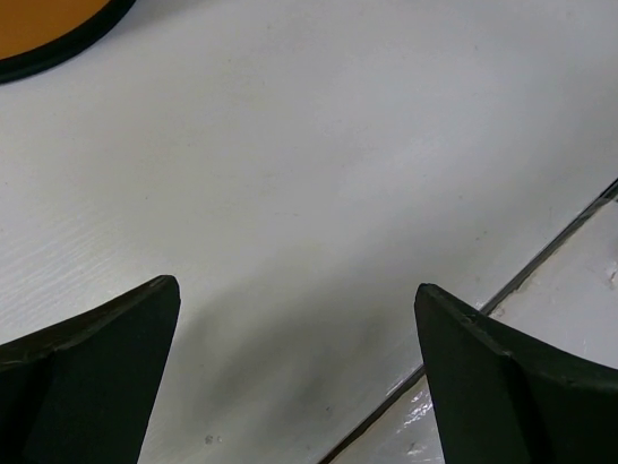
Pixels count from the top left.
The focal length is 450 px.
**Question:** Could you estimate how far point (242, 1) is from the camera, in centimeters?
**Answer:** 27.9

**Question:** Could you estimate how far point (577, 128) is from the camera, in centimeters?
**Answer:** 31.8

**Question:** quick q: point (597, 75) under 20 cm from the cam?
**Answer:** no

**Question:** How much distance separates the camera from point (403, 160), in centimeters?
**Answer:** 27.6

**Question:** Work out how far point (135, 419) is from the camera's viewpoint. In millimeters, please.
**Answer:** 116

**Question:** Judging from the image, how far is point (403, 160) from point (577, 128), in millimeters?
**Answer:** 145

